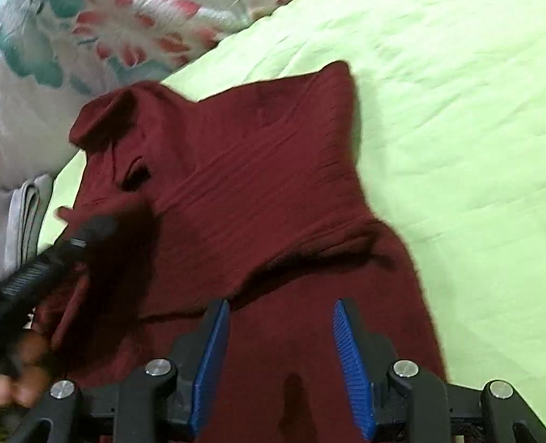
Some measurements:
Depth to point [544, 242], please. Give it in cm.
That's 11.4 cm.
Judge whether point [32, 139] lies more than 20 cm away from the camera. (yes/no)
Yes.
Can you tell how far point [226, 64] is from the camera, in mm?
Its depth is about 389 mm.
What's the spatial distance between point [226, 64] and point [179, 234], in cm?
I get 23.7 cm.
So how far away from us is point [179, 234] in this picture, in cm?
I'd estimate 28.8 cm.
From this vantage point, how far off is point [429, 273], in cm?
Roughly 14.7 cm from the viewpoint.
